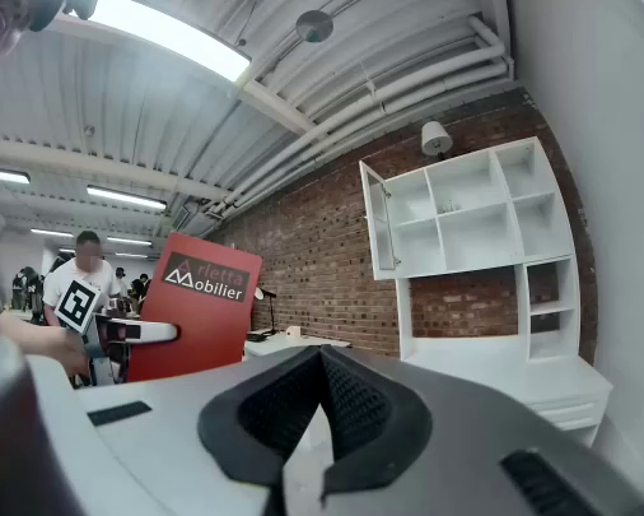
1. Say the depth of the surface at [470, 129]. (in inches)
~42.3 in
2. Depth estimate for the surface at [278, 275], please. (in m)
~2.353 m
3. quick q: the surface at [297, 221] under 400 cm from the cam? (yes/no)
yes
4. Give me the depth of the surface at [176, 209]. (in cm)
~348.2 cm
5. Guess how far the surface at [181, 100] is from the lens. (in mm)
~1256 mm
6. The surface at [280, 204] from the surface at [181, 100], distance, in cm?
~161.7 cm
